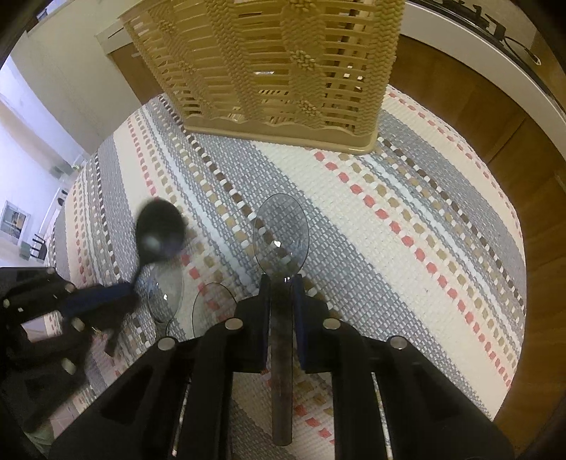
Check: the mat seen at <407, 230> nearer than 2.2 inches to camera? No
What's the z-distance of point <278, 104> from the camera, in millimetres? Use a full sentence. From the viewpoint of this photo, point <278, 104> is 133 millimetres away.
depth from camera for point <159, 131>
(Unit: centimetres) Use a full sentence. The depth of point <159, 131> is 20.2 centimetres.
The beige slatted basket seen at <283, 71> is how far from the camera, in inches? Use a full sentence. In camera coordinates, the beige slatted basket seen at <283, 71> has a depth of 4.2 inches.
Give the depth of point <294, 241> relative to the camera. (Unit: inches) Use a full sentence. Along the camera's viewing axis, point <294, 241> is 5.5 inches out.
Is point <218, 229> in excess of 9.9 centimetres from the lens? Yes
